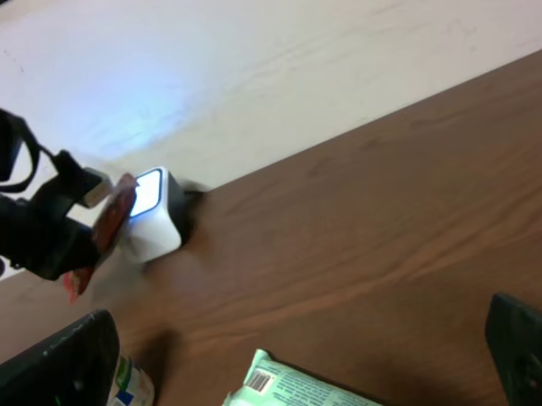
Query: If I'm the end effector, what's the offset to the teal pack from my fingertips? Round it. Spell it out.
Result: one centimetre to the left, fifteen centimetres down and ten centimetres forward
